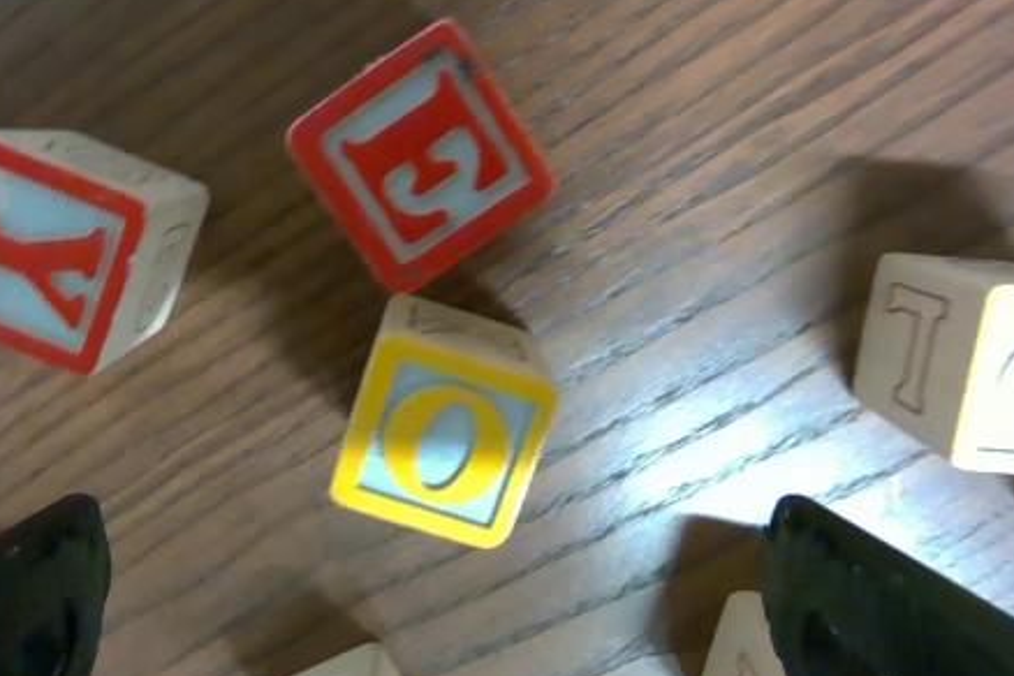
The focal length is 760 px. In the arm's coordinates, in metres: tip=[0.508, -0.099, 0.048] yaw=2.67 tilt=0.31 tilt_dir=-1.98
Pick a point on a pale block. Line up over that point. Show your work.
Pale block: at (1010, 366)
Where the gripper would land: (423, 468)
Gap right in the image ≈ 0.090 m
Gap up in the image ≈ 0.018 m
Image right, in the arm's axes = (cos(yaw), sin(yaw)) = (cos(2.67), sin(2.67)) = (-0.891, 0.454)
Image up, in the arm's axes = (-sin(yaw), cos(yaw)) = (-0.454, -0.891)
Move = gap right × image right + gap up × image up = 0.090 × (-0.891, 0.454) + 0.018 × (-0.454, -0.891) = (-0.088, 0.025) m
Target = tip + move = (0.508, -0.099) + (-0.088, 0.025) = (0.420, -0.074) m
Distance to move = √((-0.088)² + 0.025²) = 0.091 m
Lined up before the move (within 0.02 m)? 0.091 ≥ 0.02, so no
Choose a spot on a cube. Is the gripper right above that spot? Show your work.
Cube: at (454, 408)
Where the gripper would land: (423, 468)
Gap right in the image ≈ 0.005 m
Gap up in the image ≈ 0.009 m
Image right, in the arm's axes = (cos(yaw), sin(yaw)) = (cos(2.67), sin(2.67)) = (-0.891, 0.454)
Image up, in the arm's axes = (-sin(yaw), cos(yaw)) = (-0.454, -0.891)
Move = gap right × image right + gap up × image up = 0.005 × (-0.891, 0.454) + 0.009 × (-0.454, -0.891) = (-0.009, -0.006) m
Target = tip + move = (0.508, -0.099) + (-0.009, -0.006) = (0.499, -0.105) m
Distance to move = √((-0.009)² + (-0.006)²) = 0.011 m
Lined up (within 0.02 m)? 0.011 < 0.02, so yes
